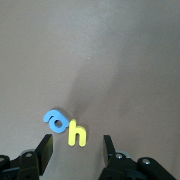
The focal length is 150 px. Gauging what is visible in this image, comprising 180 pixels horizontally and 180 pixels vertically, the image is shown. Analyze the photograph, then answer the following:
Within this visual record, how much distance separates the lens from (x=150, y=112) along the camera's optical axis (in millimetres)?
196

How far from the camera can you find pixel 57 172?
0.196 meters

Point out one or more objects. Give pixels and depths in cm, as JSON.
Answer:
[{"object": "blue rounded letter", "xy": [55, 121], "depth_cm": 19.3}]

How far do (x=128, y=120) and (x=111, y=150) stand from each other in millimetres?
80

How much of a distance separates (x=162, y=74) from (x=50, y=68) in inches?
6.00

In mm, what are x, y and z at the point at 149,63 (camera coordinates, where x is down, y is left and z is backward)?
(-36, -80, -198)

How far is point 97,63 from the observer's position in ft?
0.652

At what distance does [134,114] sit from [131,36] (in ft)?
0.344

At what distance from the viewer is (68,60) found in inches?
7.84

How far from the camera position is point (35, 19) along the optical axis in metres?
0.201

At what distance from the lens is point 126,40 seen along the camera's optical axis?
0.199 metres

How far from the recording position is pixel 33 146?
0.197m

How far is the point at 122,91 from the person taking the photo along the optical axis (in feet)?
0.648

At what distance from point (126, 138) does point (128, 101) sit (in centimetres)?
4.9

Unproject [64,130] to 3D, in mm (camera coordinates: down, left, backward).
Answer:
(56, 35, -197)
